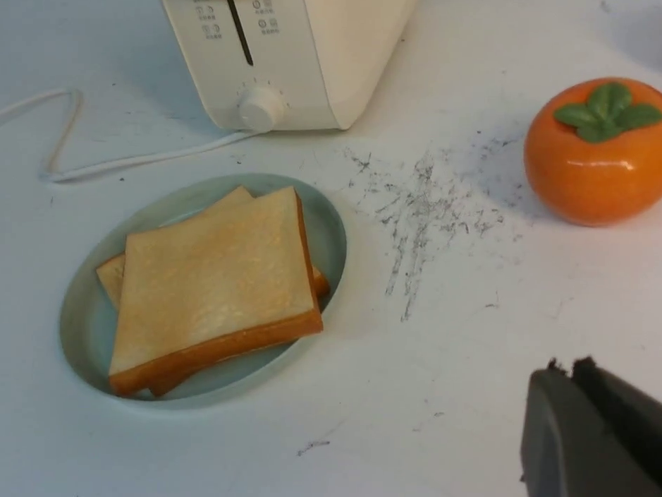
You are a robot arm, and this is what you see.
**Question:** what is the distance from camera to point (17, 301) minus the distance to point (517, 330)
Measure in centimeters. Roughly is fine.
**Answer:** 12 centimetres

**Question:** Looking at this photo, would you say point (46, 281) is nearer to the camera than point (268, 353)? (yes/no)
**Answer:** no

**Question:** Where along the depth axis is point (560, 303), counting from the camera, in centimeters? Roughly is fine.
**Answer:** 34 centimetres

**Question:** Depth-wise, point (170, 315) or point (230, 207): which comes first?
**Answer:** point (170, 315)

